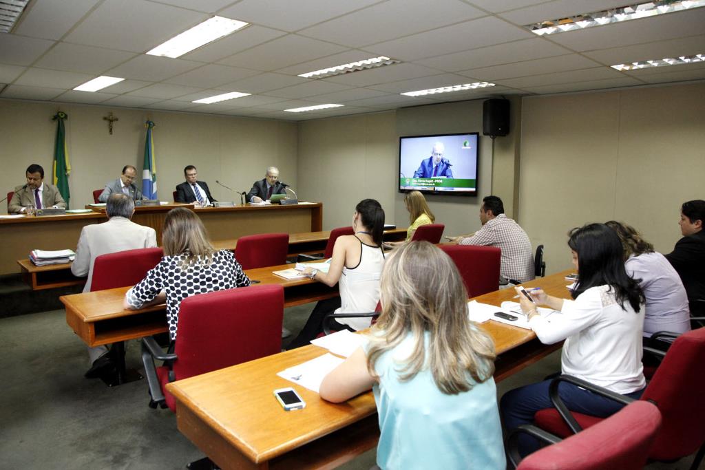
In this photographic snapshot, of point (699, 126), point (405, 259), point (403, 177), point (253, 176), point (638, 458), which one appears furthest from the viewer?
point (253, 176)

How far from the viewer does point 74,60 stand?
4.80 metres

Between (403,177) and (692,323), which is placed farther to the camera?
(403,177)

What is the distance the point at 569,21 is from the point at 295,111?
19.3 ft

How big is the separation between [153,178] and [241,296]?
7.35m

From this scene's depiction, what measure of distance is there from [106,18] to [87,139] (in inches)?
210

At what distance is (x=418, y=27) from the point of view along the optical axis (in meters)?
3.63

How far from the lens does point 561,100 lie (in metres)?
6.51

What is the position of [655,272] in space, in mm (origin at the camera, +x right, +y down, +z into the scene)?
(1586, 194, 2549)

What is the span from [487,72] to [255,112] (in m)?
5.03

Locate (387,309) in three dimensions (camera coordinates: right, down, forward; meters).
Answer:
(0.10, 0.21, 1.38)

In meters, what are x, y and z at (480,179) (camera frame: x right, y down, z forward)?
(1.87, -0.81, 7.11)

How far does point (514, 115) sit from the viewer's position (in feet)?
22.2

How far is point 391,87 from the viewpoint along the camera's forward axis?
6211 mm

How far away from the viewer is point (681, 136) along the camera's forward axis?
5.60 m

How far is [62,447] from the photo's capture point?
102 inches

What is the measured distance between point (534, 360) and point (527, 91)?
4817mm

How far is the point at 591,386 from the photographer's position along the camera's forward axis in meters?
1.79

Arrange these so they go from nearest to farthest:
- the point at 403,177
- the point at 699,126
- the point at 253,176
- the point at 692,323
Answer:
the point at 692,323 → the point at 699,126 → the point at 403,177 → the point at 253,176

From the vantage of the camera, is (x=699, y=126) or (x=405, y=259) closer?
(x=405, y=259)

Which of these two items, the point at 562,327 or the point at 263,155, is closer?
the point at 562,327

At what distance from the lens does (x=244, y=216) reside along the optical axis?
6504 mm

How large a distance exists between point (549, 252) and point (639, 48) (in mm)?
3290
